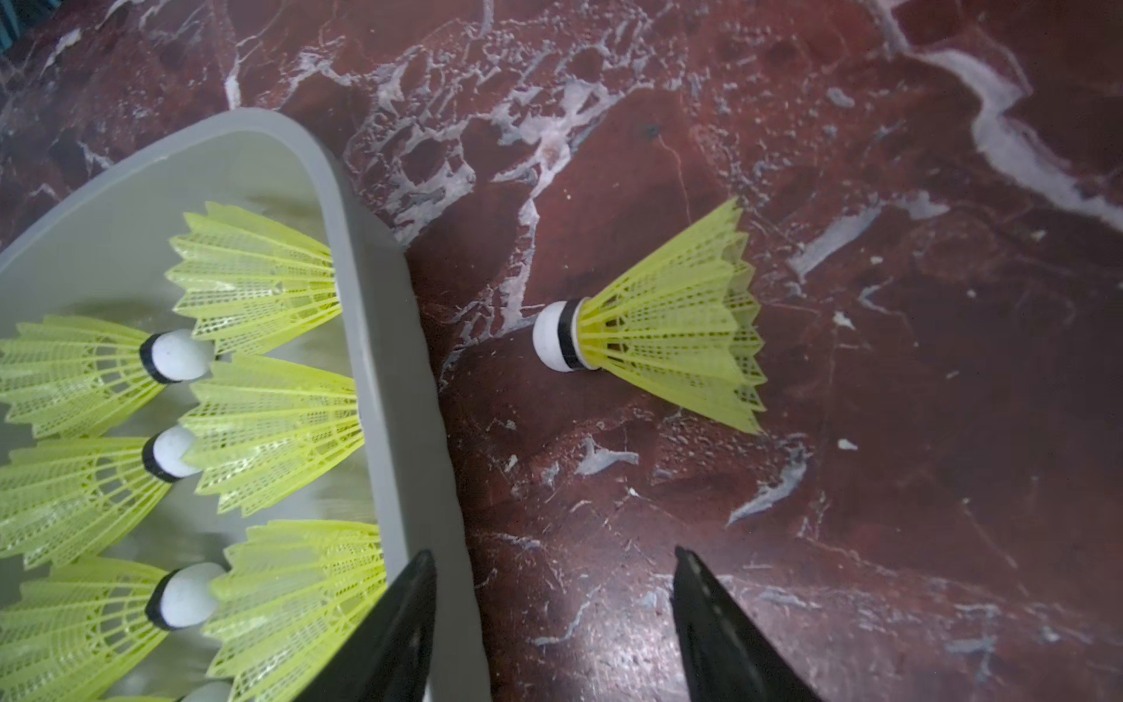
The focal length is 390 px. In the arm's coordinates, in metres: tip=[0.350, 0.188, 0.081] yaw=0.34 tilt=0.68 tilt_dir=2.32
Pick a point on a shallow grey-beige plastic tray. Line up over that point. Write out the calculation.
Shallow grey-beige plastic tray: at (91, 259)
Where the gripper would land: (604, 509)
Gap right in the image ≈ -0.254 m
Gap up in the image ≈ 0.105 m
Image right, in the arm's axes = (cos(yaw), sin(yaw)) = (cos(0.34), sin(0.34)) = (0.943, 0.333)
Image up, in the arm's axes = (-sin(yaw), cos(yaw)) = (-0.333, 0.943)
Move = gap right * image right + gap up * image up = -0.254 * (0.943, 0.333) + 0.105 * (-0.333, 0.943) = (-0.274, 0.014) m
Target = tip + move = (0.350, 0.188) + (-0.274, 0.014) = (0.076, 0.202) m
Length of the move = sqrt((-0.274)^2 + 0.014^2) = 0.274 m
Lined up to begin with (within 0.02 m)? 0.274 >= 0.02, so no
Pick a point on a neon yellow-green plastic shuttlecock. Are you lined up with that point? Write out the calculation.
Neon yellow-green plastic shuttlecock: at (275, 417)
Where the gripper would land: (604, 509)
Gap right in the image ≈ -0.118 m
Gap up in the image ≈ 0.032 m
Image right, in the arm's axes = (cos(yaw), sin(yaw)) = (cos(0.34), sin(0.34)) = (0.943, 0.333)
Image up, in the arm's axes = (-sin(yaw), cos(yaw)) = (-0.333, 0.943)
Move = gap right * image right + gap up * image up = -0.118 * (0.943, 0.333) + 0.032 * (-0.333, 0.943) = (-0.122, -0.009) m
Target = tip + move = (0.350, 0.188) + (-0.122, -0.009) = (0.228, 0.179) m
Length of the move = sqrt((-0.122)^2 + (-0.009)^2) = 0.122 m
Lined up (within 0.02 m)? 0.122 >= 0.02, so no
